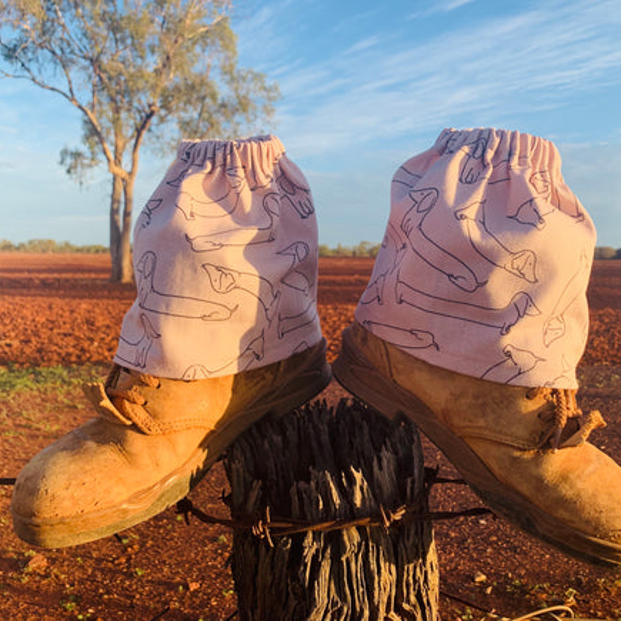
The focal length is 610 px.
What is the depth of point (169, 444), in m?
0.431
